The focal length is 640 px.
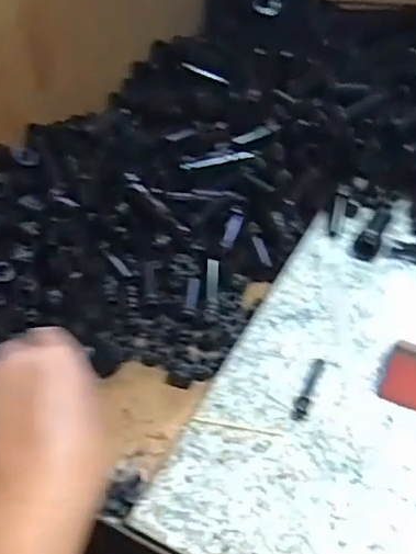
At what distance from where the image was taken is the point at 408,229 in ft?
1.678

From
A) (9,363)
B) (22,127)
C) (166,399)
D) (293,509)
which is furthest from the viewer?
(22,127)

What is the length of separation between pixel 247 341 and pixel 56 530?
0.199 meters

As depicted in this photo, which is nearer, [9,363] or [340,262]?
[9,363]

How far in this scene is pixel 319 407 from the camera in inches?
15.90

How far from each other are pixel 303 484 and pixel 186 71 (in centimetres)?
46.5

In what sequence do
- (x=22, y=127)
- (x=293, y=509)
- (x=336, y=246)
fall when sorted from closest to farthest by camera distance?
1. (x=293, y=509)
2. (x=336, y=246)
3. (x=22, y=127)

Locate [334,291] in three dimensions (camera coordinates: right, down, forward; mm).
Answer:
(94, 11, 474)

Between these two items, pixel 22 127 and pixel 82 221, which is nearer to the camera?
pixel 82 221

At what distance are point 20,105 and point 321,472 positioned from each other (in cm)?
38.3

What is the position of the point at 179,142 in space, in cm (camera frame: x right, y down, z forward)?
(-2.4, -11.3, 55.2)

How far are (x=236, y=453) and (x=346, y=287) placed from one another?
15.8 centimetres

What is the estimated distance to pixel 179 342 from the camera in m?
0.469

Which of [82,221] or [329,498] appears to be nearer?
[329,498]

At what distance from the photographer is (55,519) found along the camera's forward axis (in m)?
0.289

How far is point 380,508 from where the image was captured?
1.175 feet

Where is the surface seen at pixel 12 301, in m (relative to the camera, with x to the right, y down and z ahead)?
(-0.140, 0.018, 0.465)

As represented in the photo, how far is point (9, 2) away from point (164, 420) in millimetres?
336

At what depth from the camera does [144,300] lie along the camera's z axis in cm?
48.5

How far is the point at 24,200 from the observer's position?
0.516m

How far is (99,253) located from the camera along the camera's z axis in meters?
0.502

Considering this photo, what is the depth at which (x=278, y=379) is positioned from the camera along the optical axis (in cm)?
42.4

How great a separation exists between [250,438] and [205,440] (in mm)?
28
